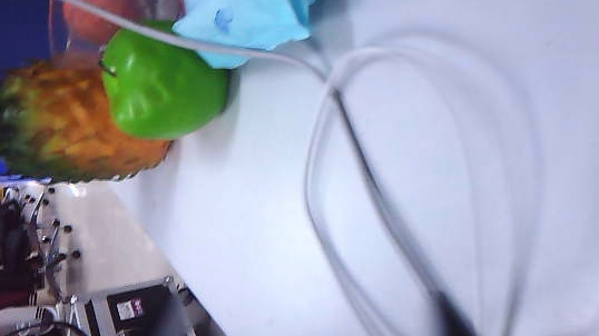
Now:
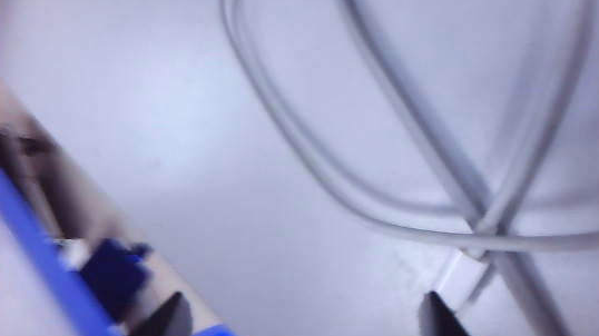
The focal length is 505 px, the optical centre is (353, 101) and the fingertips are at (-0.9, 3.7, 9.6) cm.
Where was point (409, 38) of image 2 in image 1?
[419, 219]
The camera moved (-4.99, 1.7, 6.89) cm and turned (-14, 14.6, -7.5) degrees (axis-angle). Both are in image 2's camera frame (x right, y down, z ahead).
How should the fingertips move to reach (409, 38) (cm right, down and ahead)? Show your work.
Same point in image 1: (419, 219)
Lens distortion: small
With the camera's turn undone = (419, 219) rotated by (14, -14.6, 7.5) degrees = (282, 92)
Parallax in x = 282 - 409 = -127 px
Pixels from centre = 282 - 353 = -71 px
Depth = (focal length * move right - pixels from centre * move ahead) / parallax = (505 * (-4.99) - (-71) * 6.89) / (-127) = (-2519.95 - (-489.19)) / (-127) = -2030.76 / (-127) = 16.0 cm
Right of the camera = (x - centre x) * depth / focal length = (409 - 353) * 16.0 / 505 = 1.8 cm
Down from the camera = (y - centre y) * depth / focal length = (38 - 101) * 16.0 / 505 = -2.0 cm
From the fingertips = (right, down, depth) - fingertips = (1.8, -2.0, 16.0) - (-0.9, 3.7, 9.6) = (2.7, -5.7, 6.4) cm
Between the fingers? no
